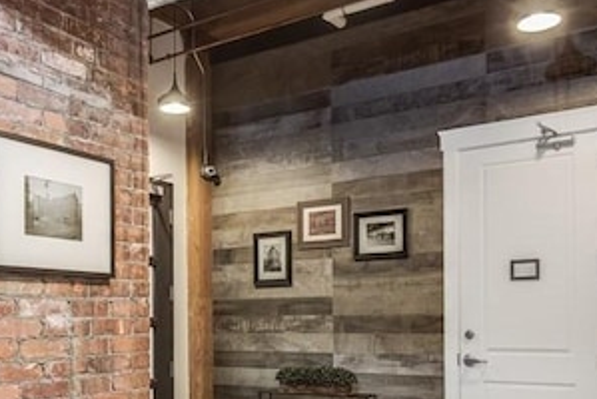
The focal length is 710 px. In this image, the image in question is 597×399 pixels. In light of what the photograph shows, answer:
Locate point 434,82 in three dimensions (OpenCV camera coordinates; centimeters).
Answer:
(92, -79, 509)

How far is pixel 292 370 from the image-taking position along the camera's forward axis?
520 centimetres

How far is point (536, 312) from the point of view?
180 inches

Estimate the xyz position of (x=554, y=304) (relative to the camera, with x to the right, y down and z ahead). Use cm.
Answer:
(158, 66, 453)

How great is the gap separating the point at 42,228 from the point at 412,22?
3.60m

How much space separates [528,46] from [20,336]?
3768 millimetres

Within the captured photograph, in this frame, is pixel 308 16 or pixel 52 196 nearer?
pixel 52 196

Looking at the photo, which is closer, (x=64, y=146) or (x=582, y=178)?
(x=64, y=146)

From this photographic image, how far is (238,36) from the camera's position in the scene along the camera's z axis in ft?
16.8

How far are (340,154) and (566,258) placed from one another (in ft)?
5.69

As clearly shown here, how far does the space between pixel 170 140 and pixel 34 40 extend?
3368 mm

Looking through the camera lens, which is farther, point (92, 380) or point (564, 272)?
point (564, 272)

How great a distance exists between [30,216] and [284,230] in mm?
3368

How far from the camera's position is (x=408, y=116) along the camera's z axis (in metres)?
5.15

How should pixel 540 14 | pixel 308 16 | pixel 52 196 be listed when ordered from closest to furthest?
pixel 52 196, pixel 540 14, pixel 308 16

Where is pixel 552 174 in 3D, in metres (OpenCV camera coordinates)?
(1.57, -0.14, 4.63)

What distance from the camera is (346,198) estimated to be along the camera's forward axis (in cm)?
530

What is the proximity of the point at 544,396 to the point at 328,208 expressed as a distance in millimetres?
1961

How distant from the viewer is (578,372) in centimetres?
437

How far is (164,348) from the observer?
5.43 meters

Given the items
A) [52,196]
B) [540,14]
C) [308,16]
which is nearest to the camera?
[52,196]

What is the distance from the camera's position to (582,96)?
4.57 meters

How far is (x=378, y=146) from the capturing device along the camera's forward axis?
523 cm
